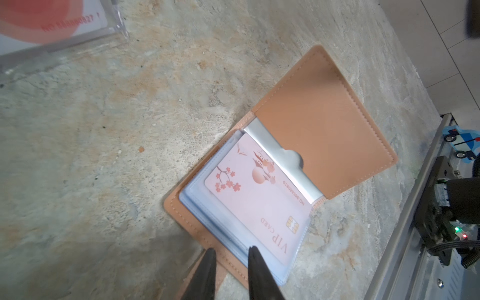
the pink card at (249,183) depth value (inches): 4.7
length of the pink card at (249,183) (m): 0.083
